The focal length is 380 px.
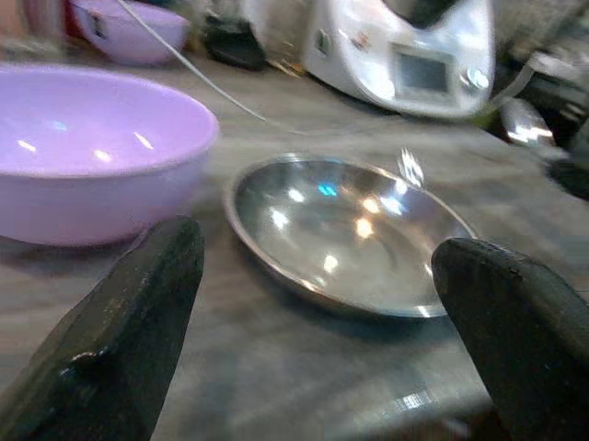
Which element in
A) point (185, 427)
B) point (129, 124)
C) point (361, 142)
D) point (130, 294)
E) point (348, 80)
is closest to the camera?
point (130, 294)

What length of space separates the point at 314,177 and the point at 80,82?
162 millimetres

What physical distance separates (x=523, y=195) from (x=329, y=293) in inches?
13.71

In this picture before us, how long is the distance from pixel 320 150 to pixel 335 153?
1.6cm

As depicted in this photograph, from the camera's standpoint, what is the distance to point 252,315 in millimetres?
190

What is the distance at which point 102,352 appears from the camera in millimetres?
54

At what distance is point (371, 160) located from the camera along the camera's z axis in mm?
398

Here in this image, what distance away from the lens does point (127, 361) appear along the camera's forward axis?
5.9 centimetres

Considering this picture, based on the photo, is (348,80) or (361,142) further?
(348,80)

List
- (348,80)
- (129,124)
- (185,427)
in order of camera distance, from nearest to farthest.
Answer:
(185,427)
(129,124)
(348,80)

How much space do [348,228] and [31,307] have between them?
18.7 cm

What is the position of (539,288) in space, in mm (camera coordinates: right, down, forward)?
(45, 13, 69)

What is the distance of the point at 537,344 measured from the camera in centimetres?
6.5

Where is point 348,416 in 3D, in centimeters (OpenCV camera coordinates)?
(2.2, 8.3, 15.9)

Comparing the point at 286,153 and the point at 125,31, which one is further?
the point at 125,31

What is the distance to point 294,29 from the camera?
70.2 cm

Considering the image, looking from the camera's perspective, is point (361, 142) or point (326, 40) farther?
point (326, 40)

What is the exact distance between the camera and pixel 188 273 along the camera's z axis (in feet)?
0.279

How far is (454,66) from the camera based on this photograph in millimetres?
598

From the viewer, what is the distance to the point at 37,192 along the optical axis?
139 mm

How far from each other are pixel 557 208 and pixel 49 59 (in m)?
0.570

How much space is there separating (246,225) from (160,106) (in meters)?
0.099

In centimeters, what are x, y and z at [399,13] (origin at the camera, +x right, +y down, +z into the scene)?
(15.8, -32.0, 57.3)
